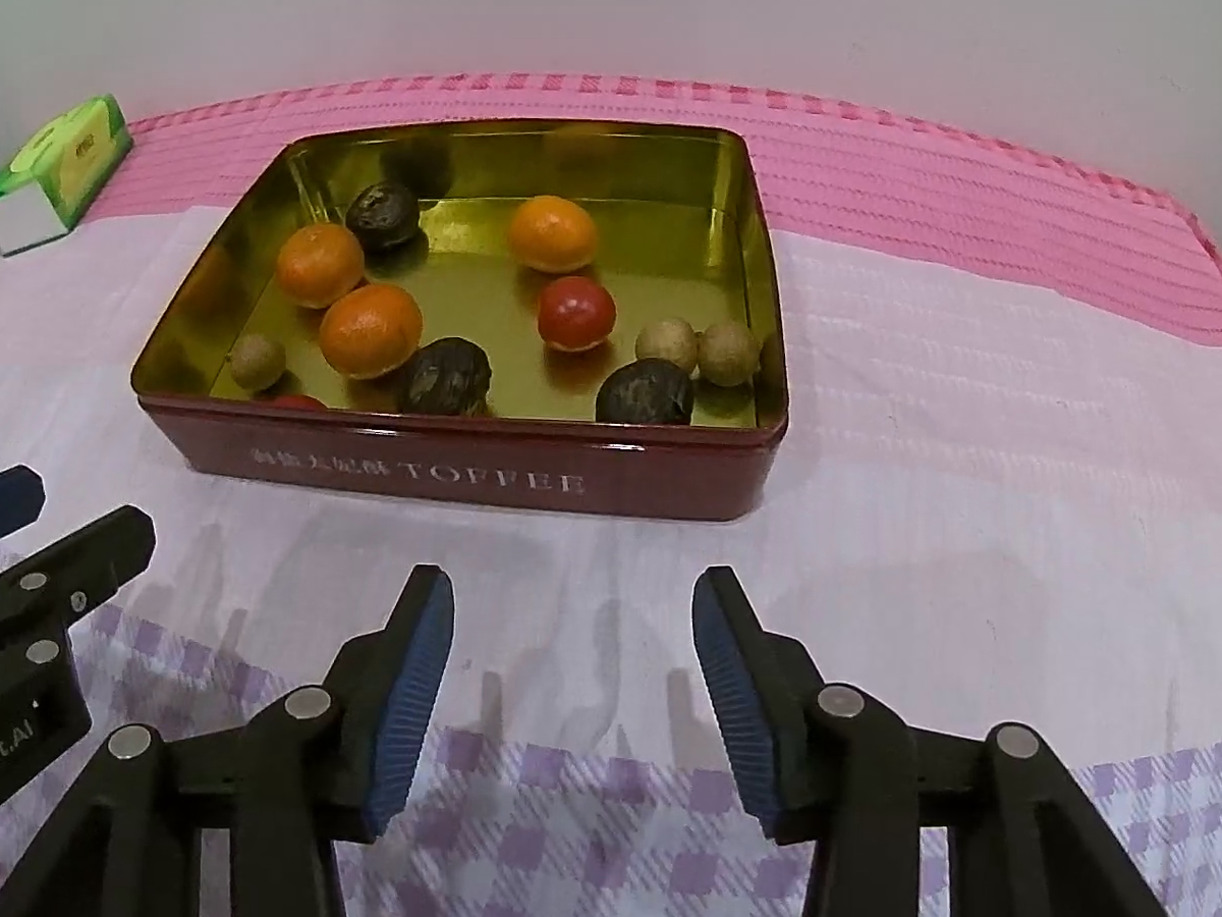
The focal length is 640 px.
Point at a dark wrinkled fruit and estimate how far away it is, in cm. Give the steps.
Location: (652, 388)
Edge pixels: (599, 391), (692, 391)
Apparent size = 692 − 599 = 93 px
True size ≈ 3.1 cm
Depth = focal length × true size / apparent size = 640 × 3.1 / 93 = 21.3 cm
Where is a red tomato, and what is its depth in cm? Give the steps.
Location: (577, 311)
Edge pixels: (538, 313), (615, 313)
Apparent size = 615 − 538 = 77 px
True size ≈ 2.9 cm
Depth = focal length × true size / apparent size = 640 × 2.9 / 77 = 24.1 cm
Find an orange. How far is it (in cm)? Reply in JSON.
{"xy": [374, 329], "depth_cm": 22.5}
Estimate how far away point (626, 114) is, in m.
0.358
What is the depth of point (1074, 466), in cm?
20.8
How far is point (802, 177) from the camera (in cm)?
31.3
